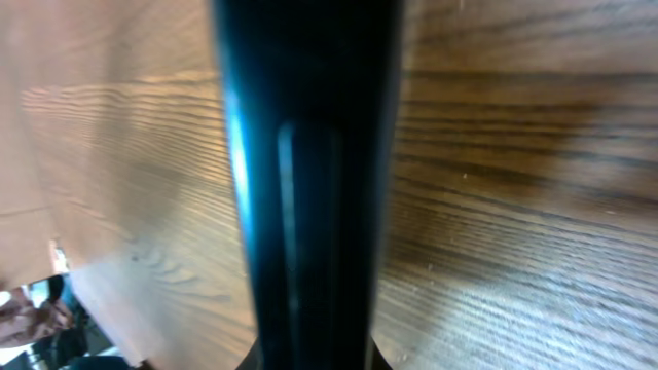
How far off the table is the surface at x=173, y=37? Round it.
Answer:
about 0 cm
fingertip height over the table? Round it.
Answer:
about 6 cm
